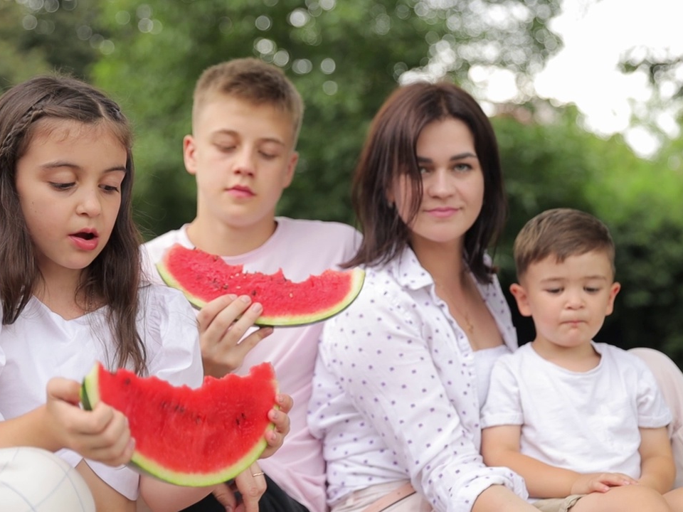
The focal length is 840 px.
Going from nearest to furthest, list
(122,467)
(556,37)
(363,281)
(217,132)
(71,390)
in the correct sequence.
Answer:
(71,390), (122,467), (363,281), (217,132), (556,37)

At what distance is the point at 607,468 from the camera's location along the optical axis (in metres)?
2.99

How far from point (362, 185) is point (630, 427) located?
4.71 feet

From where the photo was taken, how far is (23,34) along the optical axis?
710 inches

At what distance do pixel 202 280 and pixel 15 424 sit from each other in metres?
1.09

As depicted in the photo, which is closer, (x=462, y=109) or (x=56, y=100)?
(x=56, y=100)

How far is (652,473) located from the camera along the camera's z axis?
3.04 m

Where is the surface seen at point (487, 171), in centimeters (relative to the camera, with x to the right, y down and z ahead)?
(63, -36, 363)

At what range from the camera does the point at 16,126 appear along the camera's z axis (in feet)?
8.07

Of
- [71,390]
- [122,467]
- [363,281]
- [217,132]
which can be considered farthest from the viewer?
[217,132]

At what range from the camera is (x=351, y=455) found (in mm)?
3241

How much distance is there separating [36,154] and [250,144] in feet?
4.10

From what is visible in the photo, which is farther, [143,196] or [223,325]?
[143,196]

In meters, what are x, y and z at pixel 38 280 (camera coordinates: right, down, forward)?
(-0.93, 0.08, 2.56)

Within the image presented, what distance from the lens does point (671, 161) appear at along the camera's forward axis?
1256 cm

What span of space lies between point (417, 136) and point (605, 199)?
258 inches

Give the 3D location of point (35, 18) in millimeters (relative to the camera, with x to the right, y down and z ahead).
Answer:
(-6747, -5239, 18478)

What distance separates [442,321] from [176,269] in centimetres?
103

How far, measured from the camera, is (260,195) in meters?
3.58

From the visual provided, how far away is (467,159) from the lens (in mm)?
3456

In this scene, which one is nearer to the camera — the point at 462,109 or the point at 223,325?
the point at 223,325

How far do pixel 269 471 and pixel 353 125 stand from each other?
4983 mm

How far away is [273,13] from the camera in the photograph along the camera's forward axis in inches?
306
